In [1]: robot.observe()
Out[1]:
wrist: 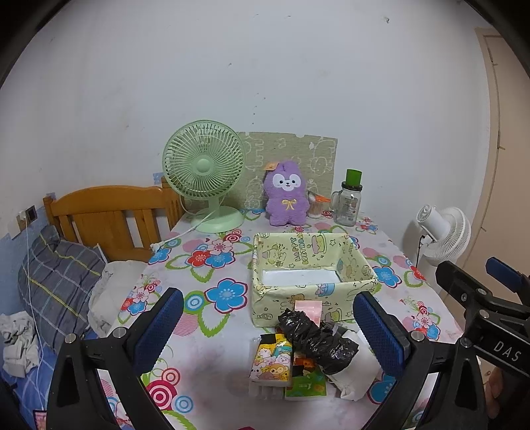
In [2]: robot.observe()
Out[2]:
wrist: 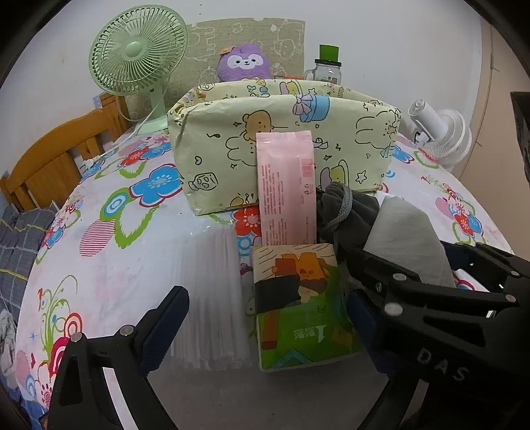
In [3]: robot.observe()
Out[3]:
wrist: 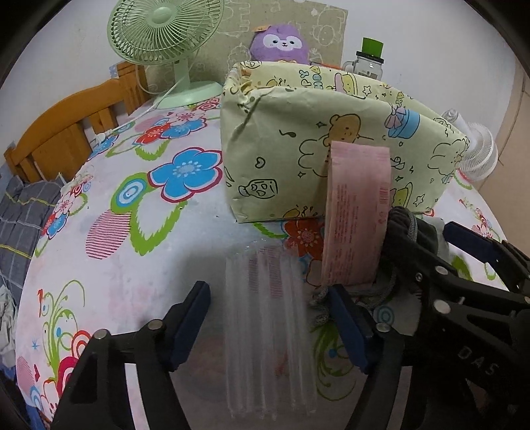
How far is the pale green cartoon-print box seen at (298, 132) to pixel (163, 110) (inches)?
15.3 inches
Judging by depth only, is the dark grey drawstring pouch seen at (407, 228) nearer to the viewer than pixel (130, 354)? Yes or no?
no
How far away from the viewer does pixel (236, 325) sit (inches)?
4.3 inches
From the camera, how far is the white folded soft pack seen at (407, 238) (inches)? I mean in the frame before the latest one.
4.2 inches
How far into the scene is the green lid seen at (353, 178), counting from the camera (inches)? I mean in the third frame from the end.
23.1 inches
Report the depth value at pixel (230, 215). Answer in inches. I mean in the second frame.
7.0 inches
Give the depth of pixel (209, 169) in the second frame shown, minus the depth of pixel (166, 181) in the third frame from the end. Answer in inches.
-20.0 inches
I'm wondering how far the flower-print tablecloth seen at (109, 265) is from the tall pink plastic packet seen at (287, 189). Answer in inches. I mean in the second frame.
6.6 inches
